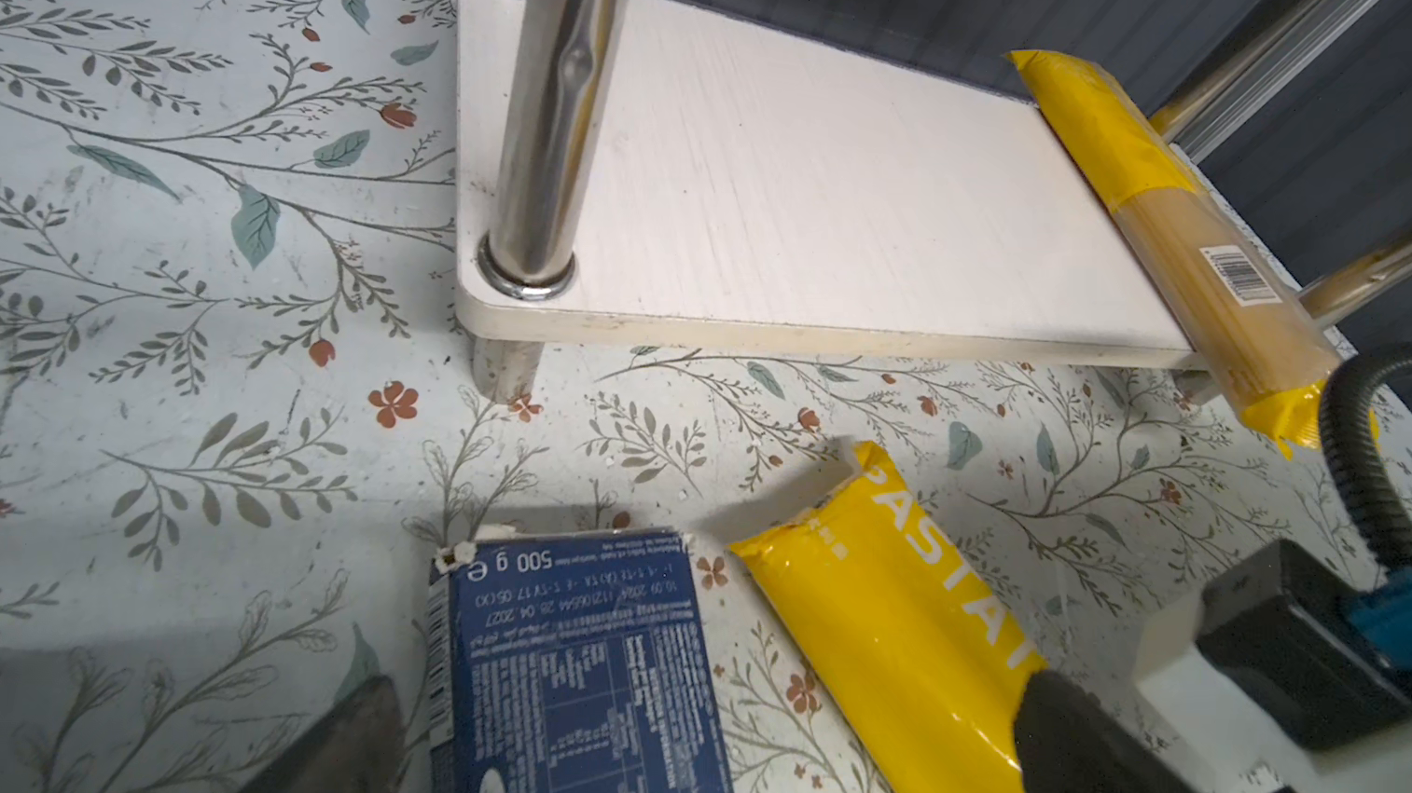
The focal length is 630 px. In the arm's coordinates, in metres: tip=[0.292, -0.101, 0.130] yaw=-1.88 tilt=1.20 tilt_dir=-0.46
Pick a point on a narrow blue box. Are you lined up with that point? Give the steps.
Narrow blue box: at (590, 721)
Spot straight below the gripper: (589, 785)
Offset right in the image ≈ -0.001 m
Offset up in the image ≈ 0.013 m
Image right, in the arm's axes = (cos(yaw), sin(yaw)) = (cos(-1.88), sin(-1.88)) = (-0.304, -0.953)
Image up, in the arm's axes = (-sin(yaw), cos(yaw)) = (0.953, -0.304)
Move = offset right · image right + offset up · image up = -0.001 · (-0.304, -0.953) + 0.013 · (0.953, -0.304) = (0.013, -0.003) m
New position = tip + move = (0.292, -0.101) + (0.013, -0.003) = (0.305, -0.104) m
Length of the move = √(0.013² + (-0.003)²) = 0.013 m
Lined up (within 0.02 m)? 0.013 < 0.02, so yes
